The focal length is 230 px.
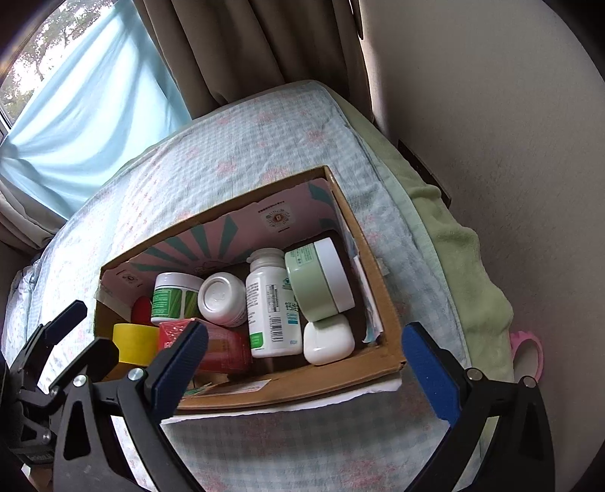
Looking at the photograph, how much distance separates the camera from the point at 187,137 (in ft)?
1.488

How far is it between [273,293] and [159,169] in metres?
0.447

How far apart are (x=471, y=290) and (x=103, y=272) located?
1.407 ft

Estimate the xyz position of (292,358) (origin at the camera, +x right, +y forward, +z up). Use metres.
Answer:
(-0.010, 0.204, -0.094)

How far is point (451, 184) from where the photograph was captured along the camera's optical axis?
1.324 ft

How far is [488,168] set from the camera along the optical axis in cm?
28.2

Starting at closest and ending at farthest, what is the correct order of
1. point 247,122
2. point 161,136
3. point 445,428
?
point 445,428 < point 247,122 < point 161,136

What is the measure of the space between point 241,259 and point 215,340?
0.098m

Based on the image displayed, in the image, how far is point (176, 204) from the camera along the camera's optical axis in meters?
0.353

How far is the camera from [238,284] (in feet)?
0.721

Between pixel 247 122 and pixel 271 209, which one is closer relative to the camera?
pixel 271 209

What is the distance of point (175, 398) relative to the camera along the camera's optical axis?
2.71 inches

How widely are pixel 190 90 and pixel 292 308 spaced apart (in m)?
0.672

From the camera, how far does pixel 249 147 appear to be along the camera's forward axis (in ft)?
1.203

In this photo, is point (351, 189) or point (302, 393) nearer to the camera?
point (302, 393)

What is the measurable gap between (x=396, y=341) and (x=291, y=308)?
0.107m

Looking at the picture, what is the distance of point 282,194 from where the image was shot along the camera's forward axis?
19.1 cm

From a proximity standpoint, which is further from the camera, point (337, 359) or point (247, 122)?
point (247, 122)

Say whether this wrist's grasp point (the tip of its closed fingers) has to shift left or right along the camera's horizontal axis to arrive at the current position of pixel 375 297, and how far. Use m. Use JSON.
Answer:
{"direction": "right", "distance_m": 0.043}

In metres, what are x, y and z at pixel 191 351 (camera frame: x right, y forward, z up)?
(-0.049, 0.089, -0.041)

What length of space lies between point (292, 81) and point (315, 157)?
1.400ft

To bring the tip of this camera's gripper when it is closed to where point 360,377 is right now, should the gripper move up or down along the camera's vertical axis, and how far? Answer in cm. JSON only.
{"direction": "down", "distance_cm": 2.6}

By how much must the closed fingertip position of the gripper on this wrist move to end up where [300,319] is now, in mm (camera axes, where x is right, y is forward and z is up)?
(-4, 75, -18)

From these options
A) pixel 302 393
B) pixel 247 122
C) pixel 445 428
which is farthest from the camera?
pixel 247 122

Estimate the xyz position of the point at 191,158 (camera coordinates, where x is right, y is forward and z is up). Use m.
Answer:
(-0.229, 0.410, 0.207)

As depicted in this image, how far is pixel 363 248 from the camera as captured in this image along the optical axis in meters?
0.145

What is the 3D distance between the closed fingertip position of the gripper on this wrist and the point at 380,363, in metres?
0.051
